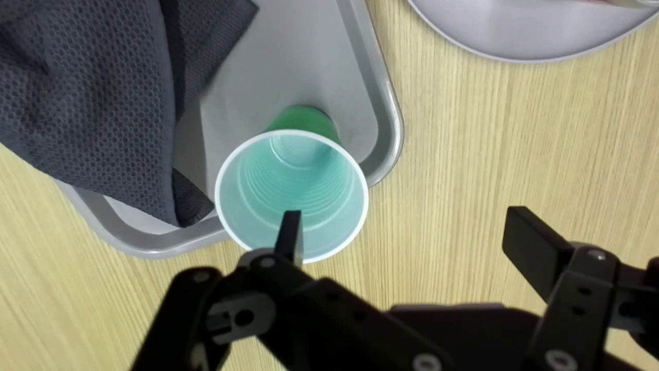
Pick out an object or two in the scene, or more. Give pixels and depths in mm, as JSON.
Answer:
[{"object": "rumpled slate-coloured cloth", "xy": [97, 113], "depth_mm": 291}, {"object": "grey tray", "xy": [293, 56], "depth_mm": 305}]

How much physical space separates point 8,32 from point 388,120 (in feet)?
0.96

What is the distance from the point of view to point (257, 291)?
0.11m

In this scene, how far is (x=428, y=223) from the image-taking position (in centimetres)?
37.8

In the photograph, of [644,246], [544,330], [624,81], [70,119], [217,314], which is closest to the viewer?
[544,330]

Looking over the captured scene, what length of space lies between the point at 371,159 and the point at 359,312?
0.858 ft

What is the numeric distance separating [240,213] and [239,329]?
14.9 centimetres

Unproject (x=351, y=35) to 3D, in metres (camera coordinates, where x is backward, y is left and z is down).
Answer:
(-0.295, -0.015, -0.114)

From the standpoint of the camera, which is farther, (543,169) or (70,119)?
(543,169)

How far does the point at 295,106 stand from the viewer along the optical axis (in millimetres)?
318

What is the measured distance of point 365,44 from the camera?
11.34 inches

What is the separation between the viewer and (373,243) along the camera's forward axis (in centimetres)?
38.8

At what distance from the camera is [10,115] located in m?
0.27

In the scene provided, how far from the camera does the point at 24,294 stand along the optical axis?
1.351 ft

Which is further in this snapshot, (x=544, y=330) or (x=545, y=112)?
(x=545, y=112)

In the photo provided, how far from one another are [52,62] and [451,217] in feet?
1.18

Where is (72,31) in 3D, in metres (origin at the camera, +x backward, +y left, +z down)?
(-0.268, 0.186, -0.107)

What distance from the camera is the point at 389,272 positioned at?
15.94 inches
